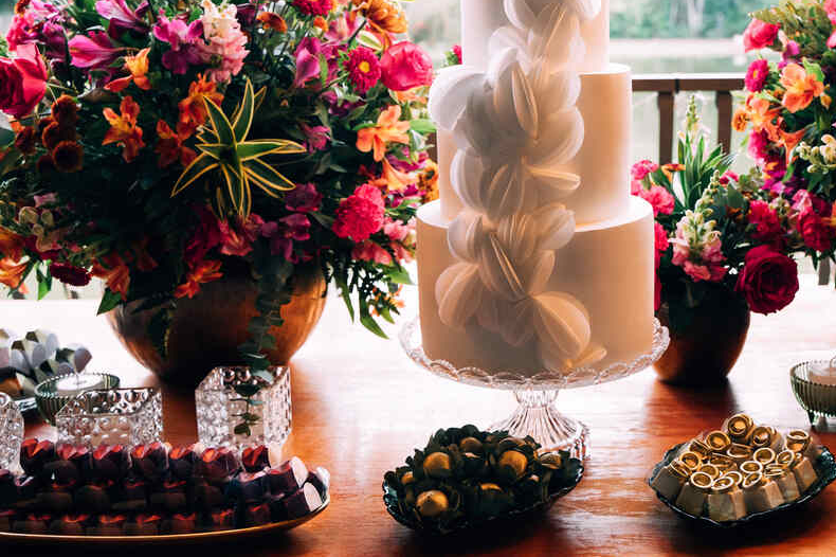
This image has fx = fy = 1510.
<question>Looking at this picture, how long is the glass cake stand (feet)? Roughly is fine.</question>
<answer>around 1 ft</answer>
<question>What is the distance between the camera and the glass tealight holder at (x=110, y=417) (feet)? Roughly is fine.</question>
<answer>around 5 ft</answer>
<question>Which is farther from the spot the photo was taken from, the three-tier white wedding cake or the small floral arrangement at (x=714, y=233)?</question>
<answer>the small floral arrangement</answer>
